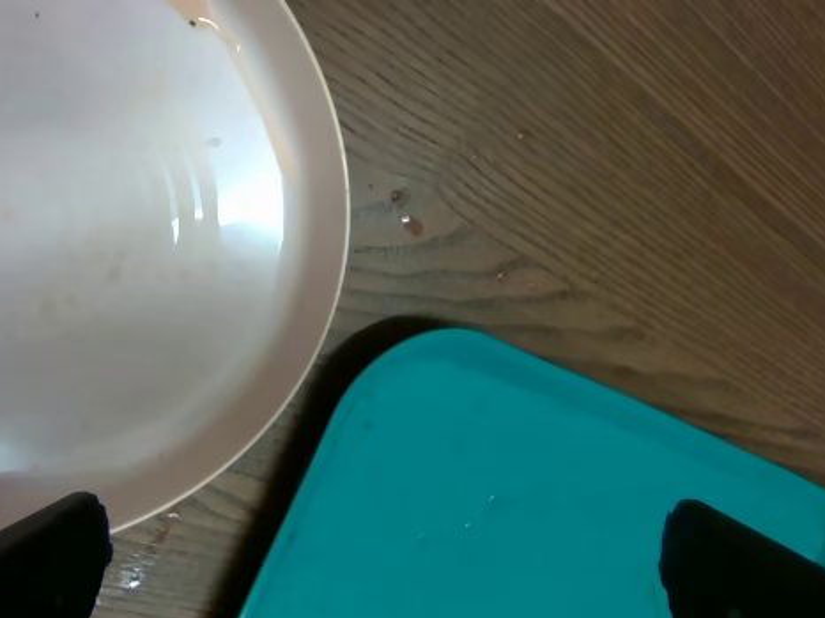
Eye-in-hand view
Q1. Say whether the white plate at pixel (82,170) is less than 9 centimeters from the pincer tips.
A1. No.

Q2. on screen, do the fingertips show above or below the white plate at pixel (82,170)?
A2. Below.

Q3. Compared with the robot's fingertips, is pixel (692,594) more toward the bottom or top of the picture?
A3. Bottom.

